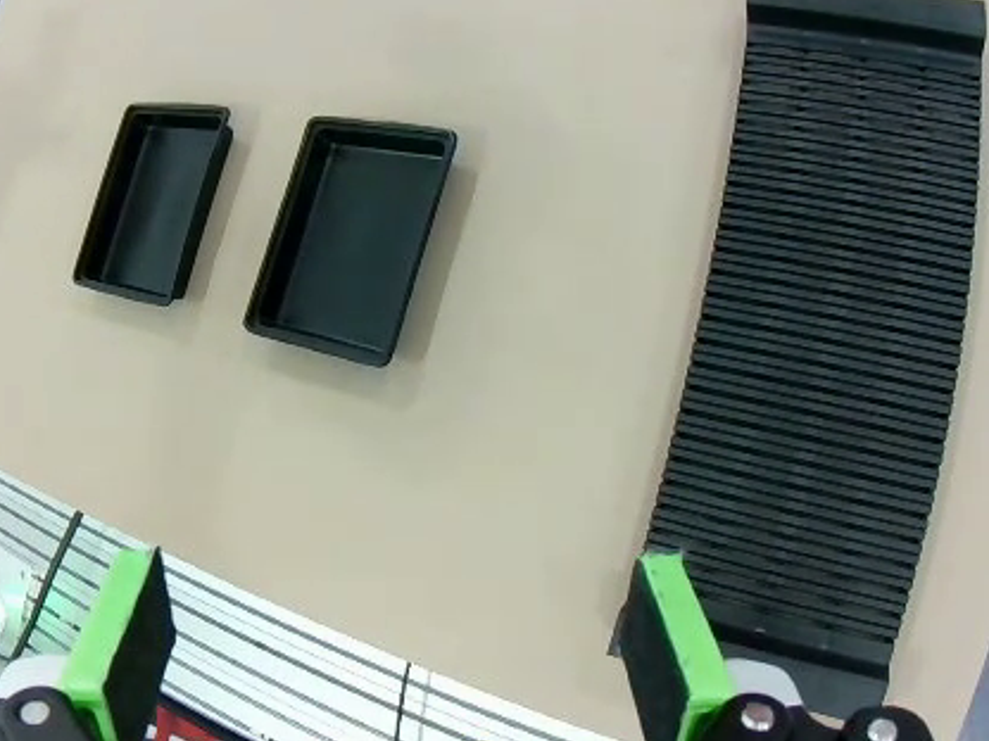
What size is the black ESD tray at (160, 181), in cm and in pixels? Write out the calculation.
Real size: about 19.2 cm
Edge pixels: (125, 296), (183, 105)
Apparent size = sqrt((183 - 125)^2 + (296 - 105)^2) = 200 px
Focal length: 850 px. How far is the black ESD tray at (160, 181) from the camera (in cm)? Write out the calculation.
Depth = focal length * real size / apparent size = 850 * 19.2 / 200 = 81.6 cm
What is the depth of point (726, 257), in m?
0.536
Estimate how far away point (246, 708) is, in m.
0.801
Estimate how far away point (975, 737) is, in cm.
106.6
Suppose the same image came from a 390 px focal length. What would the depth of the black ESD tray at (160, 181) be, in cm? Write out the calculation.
Depth = focal length * real size / apparent size = 390 * 19.2 / 200 = 37.4 cm
